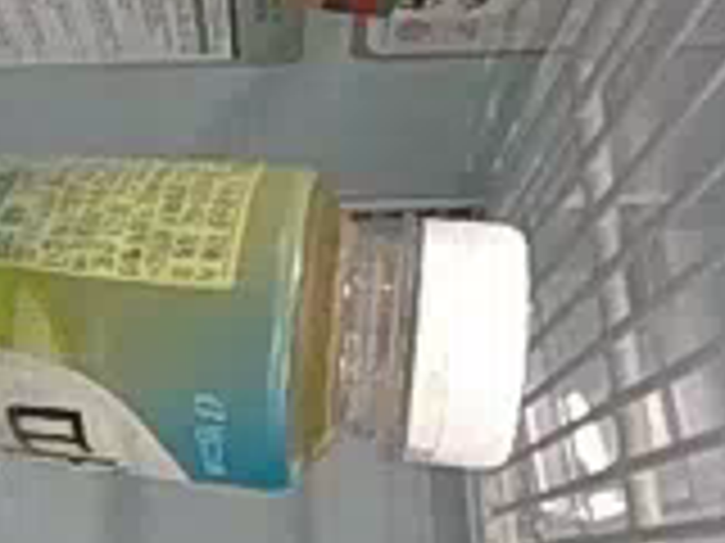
Pixel 446,269 has a depth from the camera of 14 centimeters.
Of pixel 129,359 and pixel 364,52, the camera is closer to pixel 129,359.
Pixel 378,282 lies at roughly 14 centimeters from the camera.
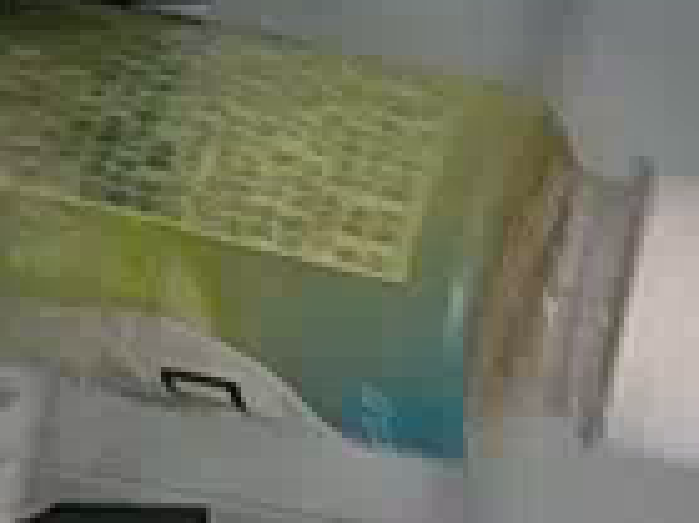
Pixel 510,118 has a depth from the camera of 15 centimeters.
Of pixel 480,188 and pixel 47,384, the camera is closer to pixel 480,188.
Pixel 550,67 lies at roughly 31 centimeters from the camera.
